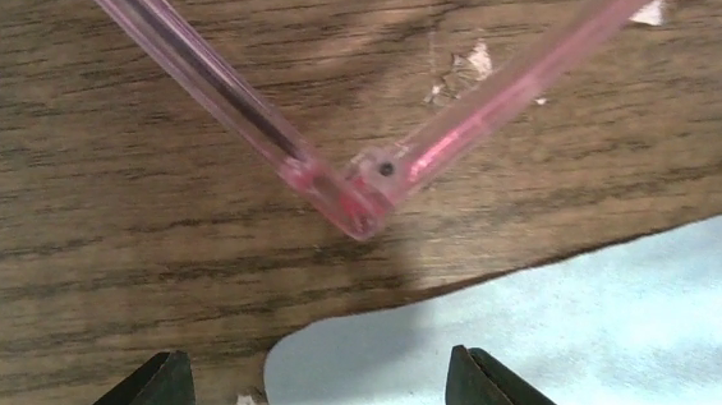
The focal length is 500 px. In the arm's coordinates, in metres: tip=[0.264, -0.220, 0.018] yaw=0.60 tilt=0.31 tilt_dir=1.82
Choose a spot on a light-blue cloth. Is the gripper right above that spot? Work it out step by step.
Light-blue cloth: at (612, 330)
Spot straight below the gripper: (315, 352)
Offset right in the picture ≈ 0.068 m
Offset up in the picture ≈ 0.001 m
Picture right, in the arm's axes = (cos(yaw), sin(yaw)) = (cos(0.60), sin(0.60)) = (0.825, 0.565)
Picture up, in the arm's axes = (-sin(yaw), cos(yaw)) = (-0.565, 0.825)
Move = offset right × picture right + offset up × picture up = 0.068 × (0.825, 0.565) + 0.001 × (-0.565, 0.825) = (0.056, 0.039) m
New position = tip + move = (0.264, -0.220) + (0.056, 0.039) = (0.320, -0.181) m
Length of the move = √(0.056² + 0.039²) = 0.068 m
Lined up (within 0.02 m)? 0.068 ≥ 0.02, so no
